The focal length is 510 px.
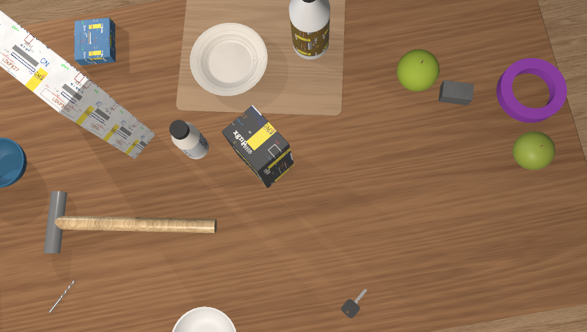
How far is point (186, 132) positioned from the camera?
828 millimetres

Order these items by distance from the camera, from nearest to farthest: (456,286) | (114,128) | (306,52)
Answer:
1. (114,128)
2. (456,286)
3. (306,52)

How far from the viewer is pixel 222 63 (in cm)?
98.0

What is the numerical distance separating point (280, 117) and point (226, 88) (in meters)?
0.116

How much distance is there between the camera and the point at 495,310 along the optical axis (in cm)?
87.0

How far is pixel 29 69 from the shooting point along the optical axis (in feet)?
2.263

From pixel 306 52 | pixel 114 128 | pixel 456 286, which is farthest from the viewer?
pixel 306 52

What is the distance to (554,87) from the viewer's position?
924mm

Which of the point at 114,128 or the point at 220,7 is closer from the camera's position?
the point at 114,128

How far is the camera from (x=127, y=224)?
35.66 inches

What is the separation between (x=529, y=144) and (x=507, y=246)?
179 mm

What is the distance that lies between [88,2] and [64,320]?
47.91 inches

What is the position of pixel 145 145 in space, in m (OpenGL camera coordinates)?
(-0.275, 0.038, -0.957)

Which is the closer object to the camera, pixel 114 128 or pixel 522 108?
pixel 114 128

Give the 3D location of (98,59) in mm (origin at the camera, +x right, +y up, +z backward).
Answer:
(-370, 203, -977)

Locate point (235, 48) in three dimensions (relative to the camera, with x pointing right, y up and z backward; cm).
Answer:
(-11.2, 22.6, -98.5)

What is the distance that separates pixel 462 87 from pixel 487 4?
0.193 metres

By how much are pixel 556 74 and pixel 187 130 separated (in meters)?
0.659

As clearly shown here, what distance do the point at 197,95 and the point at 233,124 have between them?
21.3 centimetres

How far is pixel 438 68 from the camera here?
0.907 metres

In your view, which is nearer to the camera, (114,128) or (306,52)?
(114,128)

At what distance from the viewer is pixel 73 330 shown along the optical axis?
2.947 feet

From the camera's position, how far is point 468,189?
91.4cm
